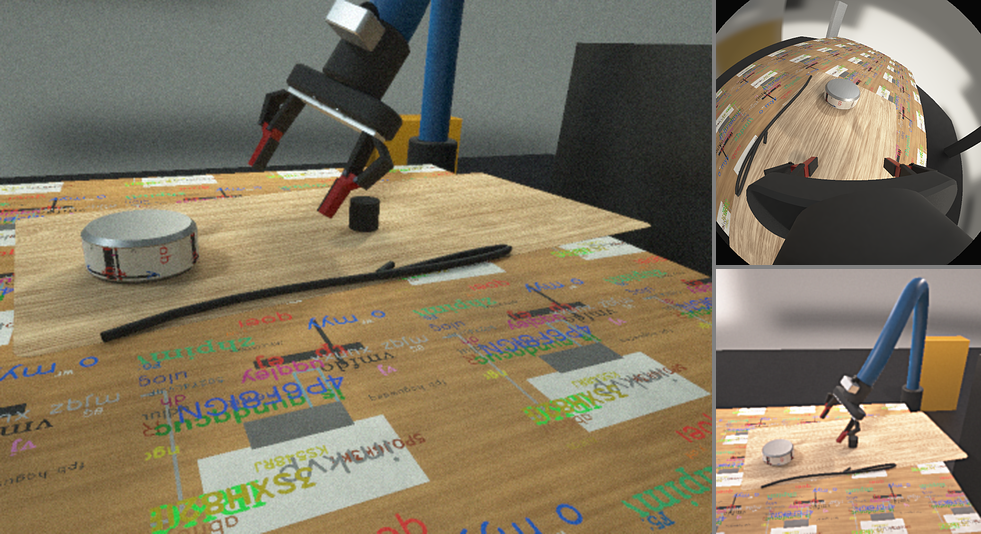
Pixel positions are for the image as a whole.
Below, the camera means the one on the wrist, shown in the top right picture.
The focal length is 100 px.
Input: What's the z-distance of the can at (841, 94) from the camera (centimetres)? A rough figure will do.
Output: about 21 centimetres
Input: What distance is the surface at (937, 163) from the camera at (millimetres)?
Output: about 1554 millimetres
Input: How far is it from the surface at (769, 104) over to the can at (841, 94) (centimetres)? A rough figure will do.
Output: about 17 centimetres
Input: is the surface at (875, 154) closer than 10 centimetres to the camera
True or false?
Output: false
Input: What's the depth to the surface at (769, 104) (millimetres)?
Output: about 185 millimetres
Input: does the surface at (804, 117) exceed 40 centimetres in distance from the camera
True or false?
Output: false
